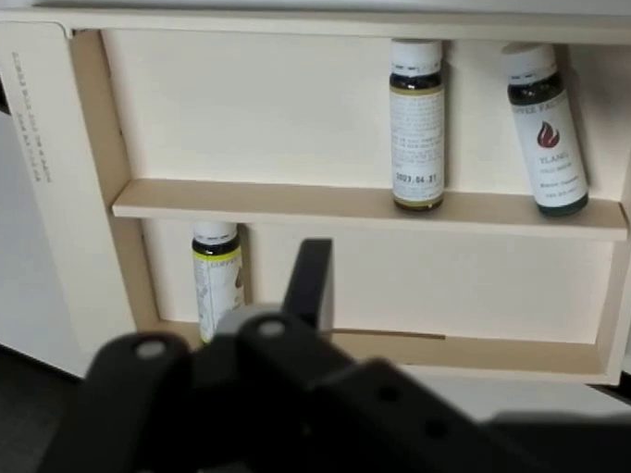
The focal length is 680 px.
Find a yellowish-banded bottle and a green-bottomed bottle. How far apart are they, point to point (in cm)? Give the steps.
Yellowish-banded bottle: pixel (417, 141), depth: about 29.5 cm
Green-bottomed bottle: pixel (550, 141), depth: about 28.8 cm
Difference across the image: about 5.6 cm
Depth difference = 29.5 - 28.8 = 0.7 cm
Total distance = sqrt(difference across the image^2 + depth difference^2) = sqrt(5.6^2 + 0.7^2) = 5.6 cm
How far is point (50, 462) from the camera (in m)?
0.085
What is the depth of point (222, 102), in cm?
31.9
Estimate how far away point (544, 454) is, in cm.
8.8
